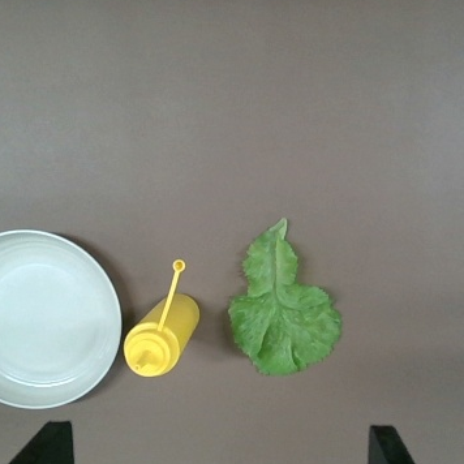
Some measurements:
How far away along the pointing direction is the leaf at <286, 322> from the gripper fingertips (centimetres)?
38
how much do we shift the wrist sideways to center the fingers on the leaf at <286, 322>
Measure in centimetres. Positive means right.
4
How far past the fingertips, in the pointing direction, is the yellow squeeze bottle at <155, 343> (centimetres)?
25
Side offset from my fingertips to the yellow squeeze bottle at <155, 343> (centimetres)? Use signs: + is right.
-7
